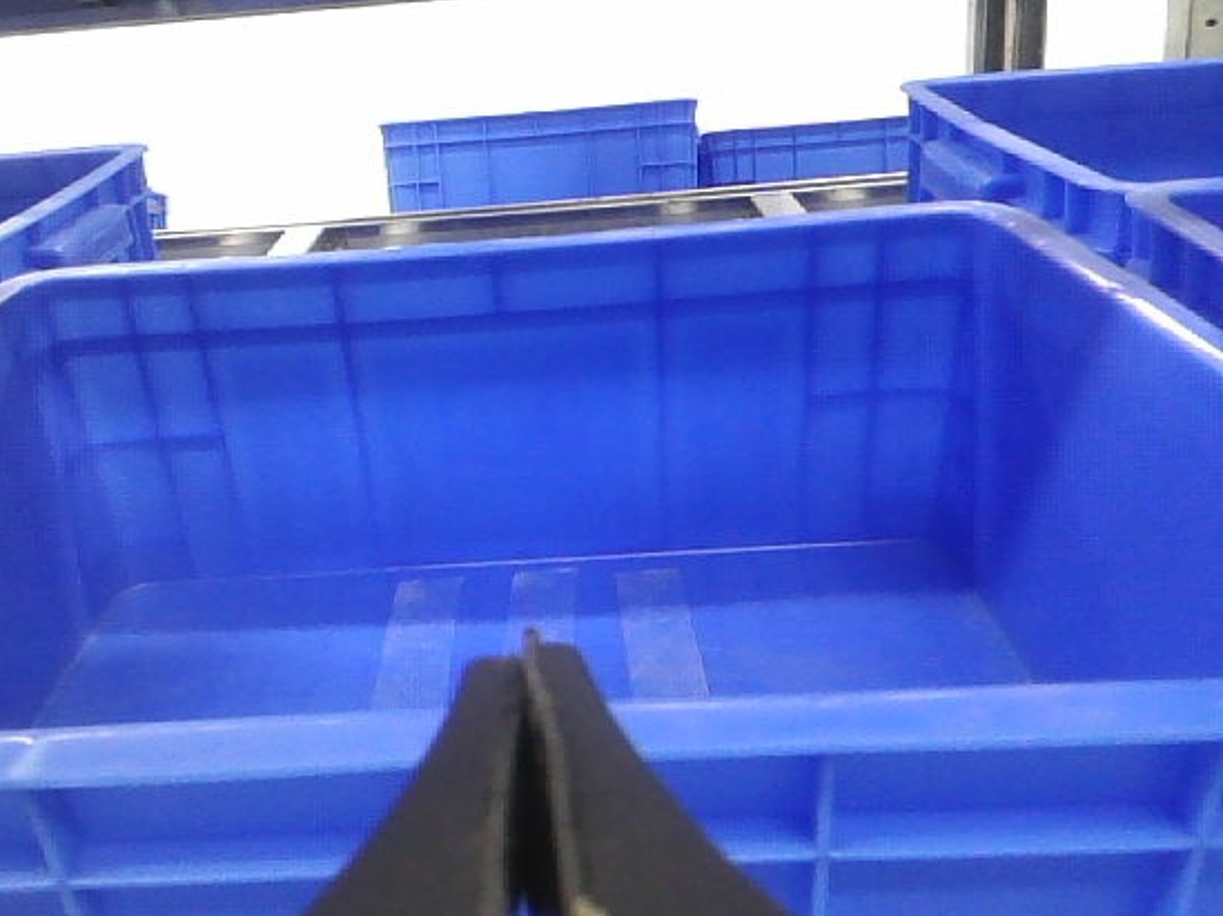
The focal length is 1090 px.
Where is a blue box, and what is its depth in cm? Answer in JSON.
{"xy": [631, 148], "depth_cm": 148.6}
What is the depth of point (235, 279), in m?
0.474
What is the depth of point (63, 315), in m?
0.483
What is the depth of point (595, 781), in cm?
8.5
